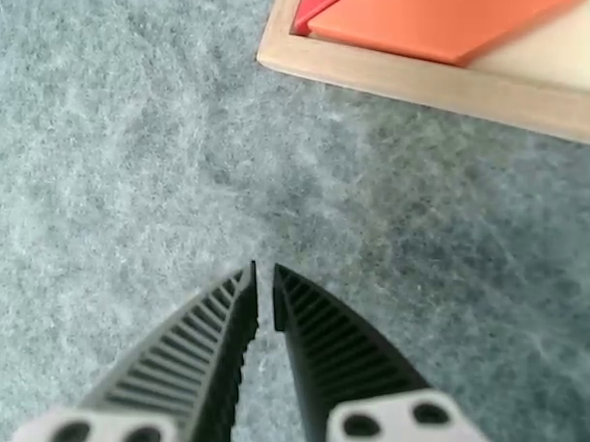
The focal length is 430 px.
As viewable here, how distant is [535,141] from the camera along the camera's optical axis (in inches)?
4.68

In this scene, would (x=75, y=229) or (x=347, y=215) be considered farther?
(x=75, y=229)

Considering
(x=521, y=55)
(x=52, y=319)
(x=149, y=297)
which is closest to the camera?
(x=521, y=55)

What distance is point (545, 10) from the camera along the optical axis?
113 millimetres

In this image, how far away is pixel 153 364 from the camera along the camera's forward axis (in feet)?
0.298

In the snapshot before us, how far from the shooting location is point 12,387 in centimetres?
20.1

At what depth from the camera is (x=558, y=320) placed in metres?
0.114

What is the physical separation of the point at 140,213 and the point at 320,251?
7.9 centimetres

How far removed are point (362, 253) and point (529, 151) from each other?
54 millimetres

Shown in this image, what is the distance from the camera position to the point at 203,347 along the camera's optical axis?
95mm

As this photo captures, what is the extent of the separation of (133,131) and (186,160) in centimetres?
3.0

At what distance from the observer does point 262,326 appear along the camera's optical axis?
148 mm

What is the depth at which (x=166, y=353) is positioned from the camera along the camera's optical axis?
0.093 m

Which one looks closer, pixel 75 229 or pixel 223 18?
pixel 223 18

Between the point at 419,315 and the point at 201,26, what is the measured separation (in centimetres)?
13.1

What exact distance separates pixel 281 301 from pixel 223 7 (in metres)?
0.114

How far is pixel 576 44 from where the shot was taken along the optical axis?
0.374ft

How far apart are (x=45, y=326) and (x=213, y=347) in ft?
0.449

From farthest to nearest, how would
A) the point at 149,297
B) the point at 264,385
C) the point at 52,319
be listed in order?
the point at 52,319 → the point at 149,297 → the point at 264,385

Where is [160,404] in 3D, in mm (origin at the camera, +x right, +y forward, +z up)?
(-25, 80, -34)

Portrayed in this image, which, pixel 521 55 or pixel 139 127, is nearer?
pixel 521 55

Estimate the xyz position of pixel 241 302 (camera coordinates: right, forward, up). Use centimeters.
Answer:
(-1.4, 11.2, -2.1)

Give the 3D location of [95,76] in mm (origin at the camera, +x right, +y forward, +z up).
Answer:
(-86, 189, 62)
